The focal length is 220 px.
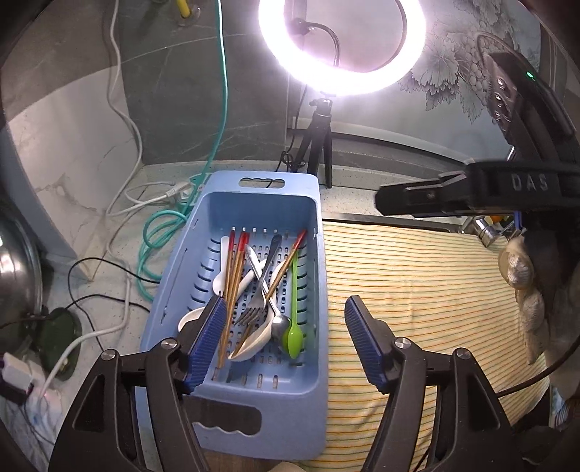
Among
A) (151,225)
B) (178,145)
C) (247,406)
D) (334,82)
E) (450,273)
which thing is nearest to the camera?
(247,406)

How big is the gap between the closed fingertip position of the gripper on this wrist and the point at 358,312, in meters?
0.047

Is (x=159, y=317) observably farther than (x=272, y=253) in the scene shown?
No

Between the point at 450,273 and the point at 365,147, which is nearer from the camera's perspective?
the point at 450,273

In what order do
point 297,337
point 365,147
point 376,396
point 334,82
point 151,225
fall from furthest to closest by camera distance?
point 365,147 → point 151,225 → point 334,82 → point 297,337 → point 376,396

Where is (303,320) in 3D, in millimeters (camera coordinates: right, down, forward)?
(21, 100, 269)

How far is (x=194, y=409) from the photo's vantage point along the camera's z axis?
141mm

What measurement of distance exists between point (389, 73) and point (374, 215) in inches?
11.13

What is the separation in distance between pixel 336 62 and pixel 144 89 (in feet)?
1.252

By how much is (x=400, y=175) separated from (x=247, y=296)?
0.442m

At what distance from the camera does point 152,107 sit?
0.351 m

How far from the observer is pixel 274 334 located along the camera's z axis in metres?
0.244

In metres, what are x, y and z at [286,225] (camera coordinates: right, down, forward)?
(0.001, -0.026, 0.365)

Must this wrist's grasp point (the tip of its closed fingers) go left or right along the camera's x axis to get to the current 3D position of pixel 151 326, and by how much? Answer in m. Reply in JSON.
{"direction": "left", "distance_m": 0.136}

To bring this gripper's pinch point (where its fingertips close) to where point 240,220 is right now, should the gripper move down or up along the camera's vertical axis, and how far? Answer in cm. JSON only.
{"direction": "up", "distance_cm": 6.9}

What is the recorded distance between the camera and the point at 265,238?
36.5 centimetres

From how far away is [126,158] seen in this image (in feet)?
1.252

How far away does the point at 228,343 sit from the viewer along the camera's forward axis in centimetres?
23.9

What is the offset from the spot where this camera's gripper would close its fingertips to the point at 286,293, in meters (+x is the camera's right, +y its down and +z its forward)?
(0.001, 0.037, 0.172)

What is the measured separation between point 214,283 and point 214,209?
118 millimetres

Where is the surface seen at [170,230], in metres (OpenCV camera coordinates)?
(-0.207, -0.020, 0.363)

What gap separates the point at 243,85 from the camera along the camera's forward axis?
0.340 m

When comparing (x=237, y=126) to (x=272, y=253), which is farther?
(x=237, y=126)

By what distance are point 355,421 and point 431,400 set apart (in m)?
0.104

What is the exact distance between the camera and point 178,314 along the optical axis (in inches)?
9.27

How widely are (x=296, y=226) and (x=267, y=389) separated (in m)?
0.246

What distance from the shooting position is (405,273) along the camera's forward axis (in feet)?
0.983
